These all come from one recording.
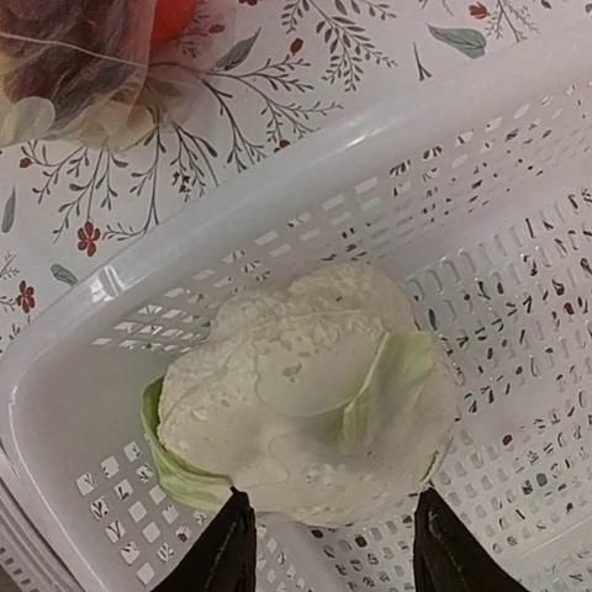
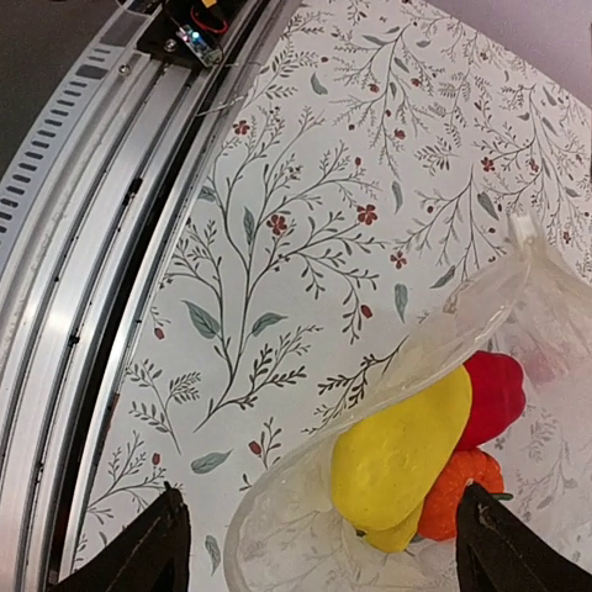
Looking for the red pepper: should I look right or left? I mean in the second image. Right.
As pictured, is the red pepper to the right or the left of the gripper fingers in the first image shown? Left.
